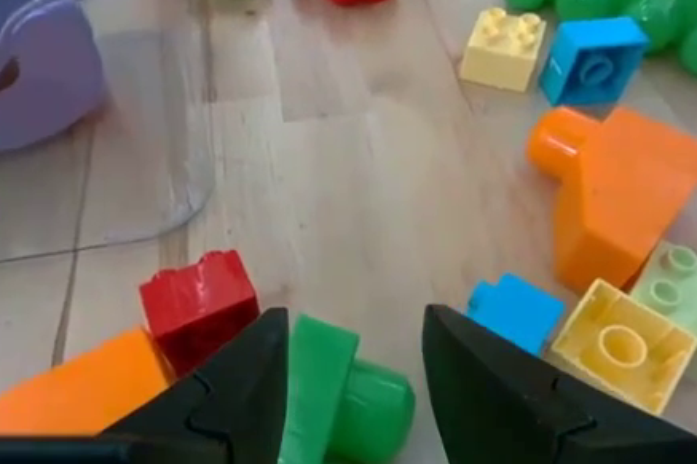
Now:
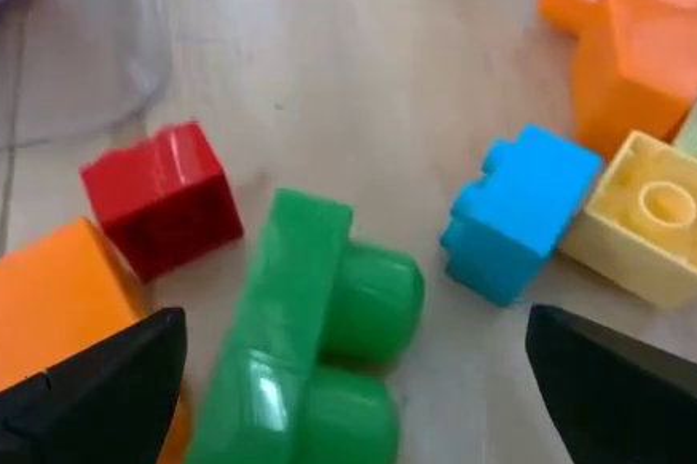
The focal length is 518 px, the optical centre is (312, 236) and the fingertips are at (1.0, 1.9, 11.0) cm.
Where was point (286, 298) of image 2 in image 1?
[301, 410]
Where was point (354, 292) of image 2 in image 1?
[357, 407]
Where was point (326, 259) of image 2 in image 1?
[335, 378]
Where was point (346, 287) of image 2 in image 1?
[351, 402]
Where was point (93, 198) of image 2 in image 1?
[148, 312]
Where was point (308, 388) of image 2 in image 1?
out of view
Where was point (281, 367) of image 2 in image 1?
out of view
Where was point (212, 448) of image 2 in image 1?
out of view
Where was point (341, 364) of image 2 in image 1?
out of view
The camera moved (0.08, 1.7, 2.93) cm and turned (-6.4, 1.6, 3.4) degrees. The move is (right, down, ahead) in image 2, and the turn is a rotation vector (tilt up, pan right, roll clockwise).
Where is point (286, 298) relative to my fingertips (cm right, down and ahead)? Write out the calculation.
Match in image 1: (301, 410)
Lens distortion: small
With the camera's turn undone = (301, 410) rotated by (6.4, -1.6, -3.4) degrees = (295, 349)
Parallax in y = 349 - 298 = 51 px
Pixels from centre = 349 - 236 = 113 px
Depth = (focal length × move down - pixels from centre × move ahead) / parallax = (518 × 1.7 - 113 × 2.93) / 51 = (880.6 - 331.09) / 51 = 549.51 / 51 = 10.8 cm
Right of the camera = (x - centre x) × depth / focal length = (286 - 312) × 10.8 / 518 = -0.5 cm
Down from the camera = (y - centre y) × depth / focal length = (298 - 236) × 10.8 / 518 = 1.3 cm
Offset = (right, down, depth) - fingertips = (-0.5, 1.3, 10.8) - (1.0, 1.9, 11.0) = (-1.5, -0.6, -0.2) cm
Between the fingers? yes
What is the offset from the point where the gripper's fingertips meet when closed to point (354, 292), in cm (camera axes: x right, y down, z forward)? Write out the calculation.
Match in image 1: (357, 407)
Lens distortion: small
With the camera's turn undone = (357, 407) rotated by (6.4, -1.6, -3.4) degrees = (349, 342)
Parallax in y = 342 - 292 = 50 px
Pixels from centre = 342 - 236 = 106 px
Depth = (focal length × move down - pixels from centre × move ahead) / parallax = (518 × 1.7 - 106 × 2.93) / 50 = (880.6 - 310.58) / 50 = 570.02 / 50 = 11.4 cm
Right of the camera = (x - centre x) × depth / focal length = (354 - 312) × 11.4 / 518 = 0.9 cm
Down from the camera = (y - centre y) × depth / focal length = (292 - 236) × 11.4 / 518 = 1.2 cm
Offset = (right, down, depth) - fingertips = (0.9, 1.2, 11.4) - (1.0, 1.9, 11.0) = (-0.1, -0.7, 0.4) cm
Between the fingers? maybe
